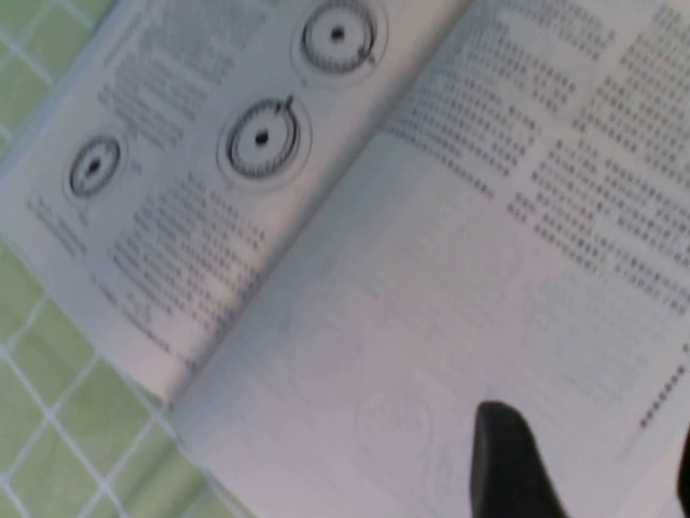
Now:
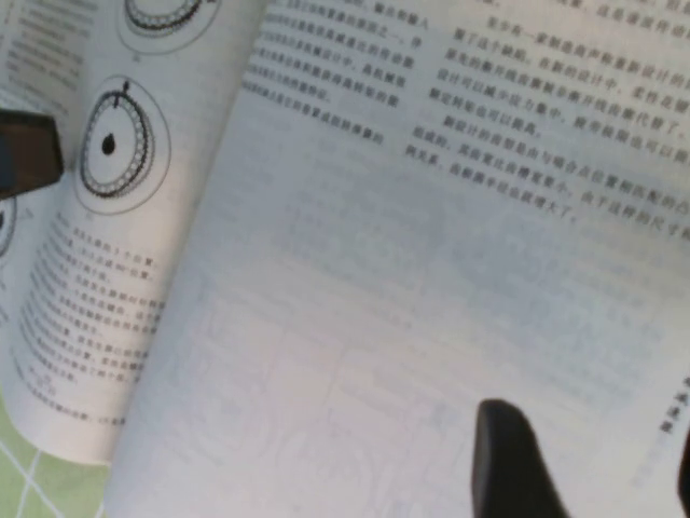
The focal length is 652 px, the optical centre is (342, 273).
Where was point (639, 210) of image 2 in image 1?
[647, 284]
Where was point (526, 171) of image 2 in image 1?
[582, 242]
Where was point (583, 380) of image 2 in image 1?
[592, 381]
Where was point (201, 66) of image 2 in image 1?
[349, 107]
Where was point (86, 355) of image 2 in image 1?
[188, 296]
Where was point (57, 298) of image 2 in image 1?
[178, 244]
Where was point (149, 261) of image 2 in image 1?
[262, 235]
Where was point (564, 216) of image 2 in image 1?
[600, 277]
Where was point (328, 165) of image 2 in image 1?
[445, 203]
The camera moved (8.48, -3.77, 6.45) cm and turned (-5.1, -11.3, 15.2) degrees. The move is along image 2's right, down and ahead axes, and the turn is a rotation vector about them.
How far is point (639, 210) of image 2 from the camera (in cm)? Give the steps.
Same point in image 1: (647, 284)
Lens distortion: small
Without the rotation = (647, 284) rotated by (5.1, 11.3, -15.2) degrees = (807, 114)
Parallax in x = 807 - 639 = 168 px
Pixels from centre = 807 - 342 = 465 px
Depth = (focal length * move right - pixels from centre * move ahead) / parallax = (652 * 8.48 - 465 * 6.45) / 168 = (5528.96 - 2999.25) / 168 = 2529.71 / 168 = 15.1 cm
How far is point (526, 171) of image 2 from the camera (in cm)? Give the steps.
Same point in image 1: (582, 242)
Lens distortion: small
Without the rotation = (582, 242) rotated by (5.1, 11.3, -15.2) degrees = (717, 91)
Parallax in x = 717 - 526 = 191 px
Pixels from centre = 717 - 342 = 375 px
Depth = (focal length * move right - pixels from centre * move ahead) / parallax = (652 * 8.48 - 375 * 6.45) / 191 = (5528.96 - 2418.75) / 191 = 3110.21 / 191 = 16.3 cm
